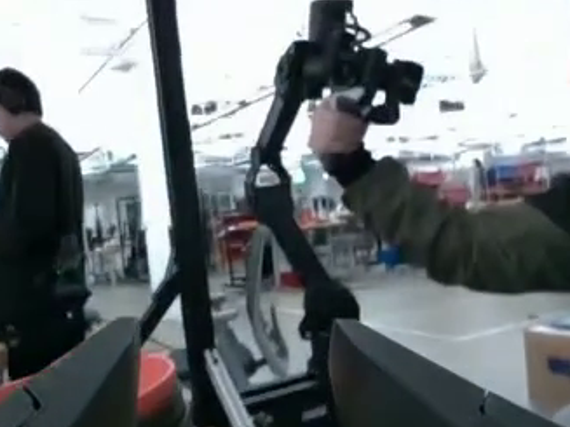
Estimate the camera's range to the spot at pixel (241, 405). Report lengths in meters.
0.78 metres
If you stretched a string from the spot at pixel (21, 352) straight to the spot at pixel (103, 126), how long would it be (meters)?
3.52 metres
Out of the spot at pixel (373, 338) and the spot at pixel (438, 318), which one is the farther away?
the spot at pixel (438, 318)
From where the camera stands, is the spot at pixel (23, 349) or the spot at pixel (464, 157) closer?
the spot at pixel (23, 349)
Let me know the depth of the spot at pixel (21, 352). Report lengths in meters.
1.65 metres
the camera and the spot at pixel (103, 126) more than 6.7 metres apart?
no
